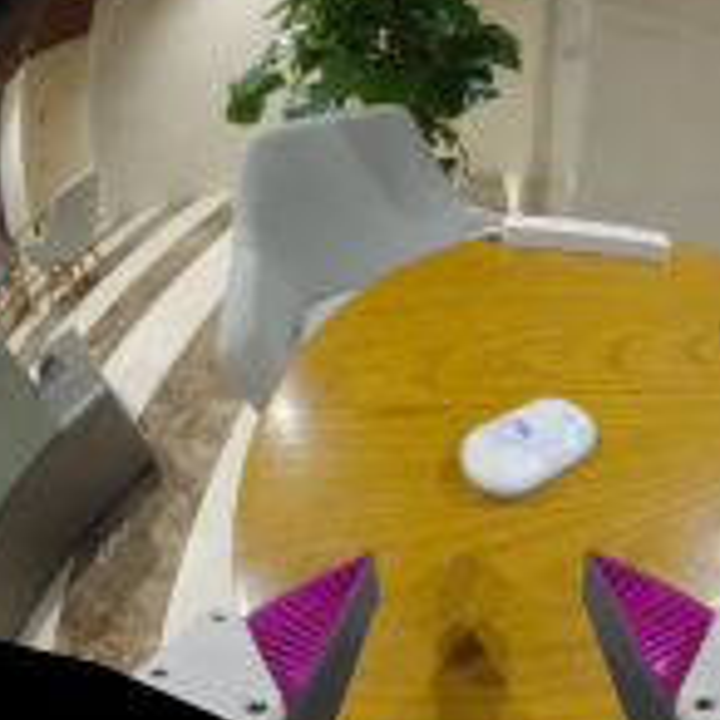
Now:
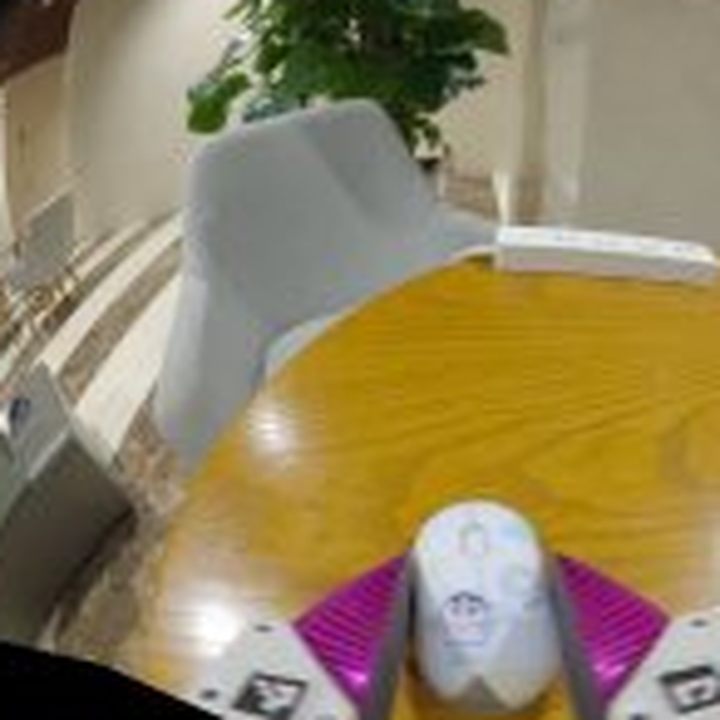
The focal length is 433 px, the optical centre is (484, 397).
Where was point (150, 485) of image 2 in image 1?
[174, 444]
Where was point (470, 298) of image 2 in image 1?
[484, 262]
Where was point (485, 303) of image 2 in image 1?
[494, 265]
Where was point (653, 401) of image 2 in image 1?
[605, 326]
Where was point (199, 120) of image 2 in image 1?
[236, 112]
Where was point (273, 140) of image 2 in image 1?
[315, 135]
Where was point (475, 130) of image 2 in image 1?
[490, 136]
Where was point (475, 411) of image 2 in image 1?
[486, 325]
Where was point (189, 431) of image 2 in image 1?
[247, 366]
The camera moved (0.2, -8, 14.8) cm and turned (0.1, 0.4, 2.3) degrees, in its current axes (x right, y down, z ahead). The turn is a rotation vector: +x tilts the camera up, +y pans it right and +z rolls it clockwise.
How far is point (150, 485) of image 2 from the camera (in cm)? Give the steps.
In image 1: (174, 444)
Lens distortion: too large to triangulate
Estimated depth ~ 106.6 cm
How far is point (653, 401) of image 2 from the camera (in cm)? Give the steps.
In image 1: (605, 326)
Lens distortion: too large to triangulate
Estimated depth ~ 28.4 cm
